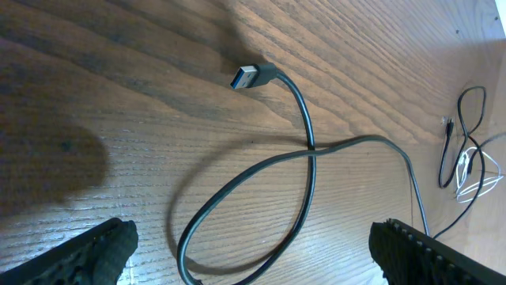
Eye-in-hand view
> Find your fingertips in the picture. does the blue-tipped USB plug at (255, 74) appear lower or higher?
higher
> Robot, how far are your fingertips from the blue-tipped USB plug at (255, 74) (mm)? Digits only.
85
